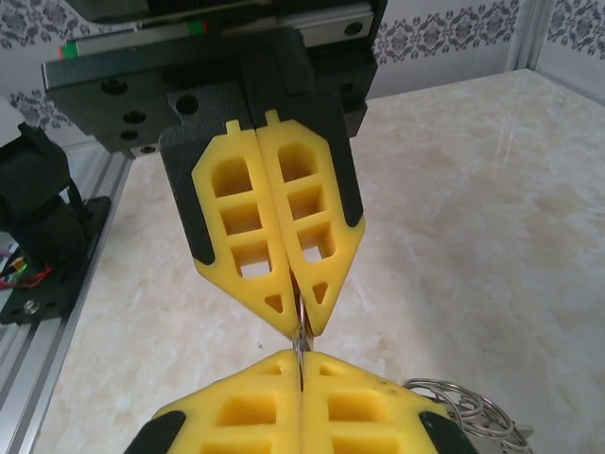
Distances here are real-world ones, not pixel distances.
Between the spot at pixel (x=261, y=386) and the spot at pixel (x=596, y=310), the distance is 13.1 inches.
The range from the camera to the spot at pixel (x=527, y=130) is 20.1 inches.
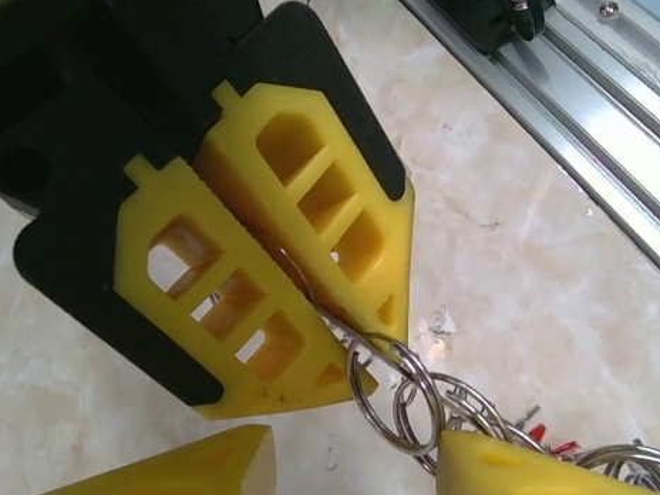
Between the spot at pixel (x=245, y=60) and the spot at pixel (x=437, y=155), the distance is 10.4 inches.
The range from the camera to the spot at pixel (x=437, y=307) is 12.0 inches.
